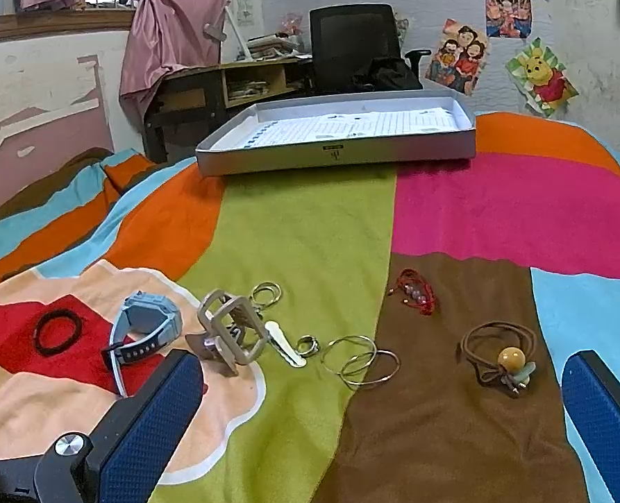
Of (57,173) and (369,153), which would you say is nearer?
(369,153)

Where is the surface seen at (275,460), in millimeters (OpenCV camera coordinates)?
(-24, 120, 225)

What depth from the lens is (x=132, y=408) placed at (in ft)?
0.284

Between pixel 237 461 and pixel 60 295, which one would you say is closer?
pixel 237 461

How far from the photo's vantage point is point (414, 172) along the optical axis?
0.454m

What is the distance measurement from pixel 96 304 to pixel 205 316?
6.11 inches

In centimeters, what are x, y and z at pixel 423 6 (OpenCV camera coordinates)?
(55.3, -128.8, 191.2)

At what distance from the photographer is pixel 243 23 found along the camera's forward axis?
2.035 metres

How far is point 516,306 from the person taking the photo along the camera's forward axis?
1.017ft

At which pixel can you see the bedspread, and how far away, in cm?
[515,222], 38.5 cm

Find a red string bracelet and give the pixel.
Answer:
(416, 293)

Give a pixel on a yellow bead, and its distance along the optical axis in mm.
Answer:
(505, 361), 242 mm

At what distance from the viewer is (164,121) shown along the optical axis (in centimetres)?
139.0

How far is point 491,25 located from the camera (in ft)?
6.005

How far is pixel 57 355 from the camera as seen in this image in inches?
12.72

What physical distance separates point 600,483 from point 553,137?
458mm

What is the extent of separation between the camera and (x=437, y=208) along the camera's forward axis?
0.418 meters

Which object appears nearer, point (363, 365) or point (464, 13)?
point (363, 365)

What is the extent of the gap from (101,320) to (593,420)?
397 millimetres

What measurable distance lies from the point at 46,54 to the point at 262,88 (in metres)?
0.870
